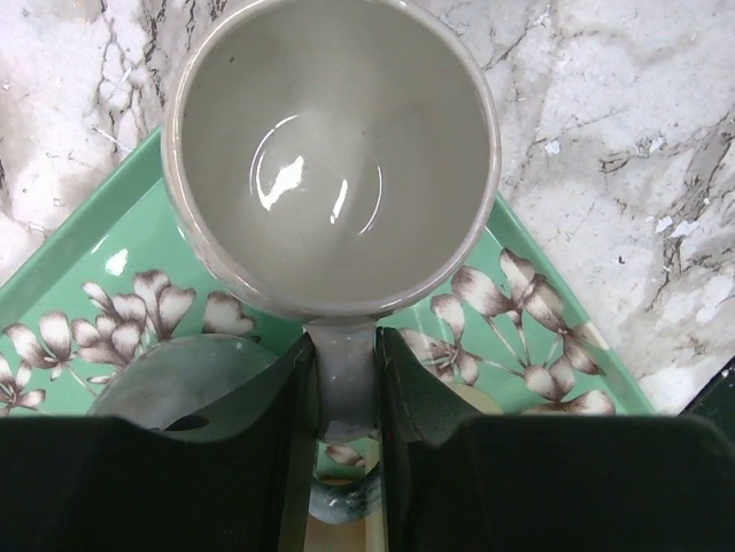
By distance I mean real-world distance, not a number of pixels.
- how far pixel (x=579, y=312) from pixel (x=519, y=297)
- Around 1.1in.
- Work out whether pixel (x=474, y=383) or pixel (x=84, y=225) is the more distant one.
- Pixel (x=474, y=383).
- For the log: distance between pixel (x=474, y=383) and pixel (x=595, y=202)?
- Around 4.2in.
- What is the depth value of pixel (x=519, y=297)?
- Around 8.6in.
- What's the camera depth reading for pixel (x=595, y=202)?
- Around 8.1in.
- How far from the camera would you say pixel (x=579, y=312) is?
- Around 8.1in.
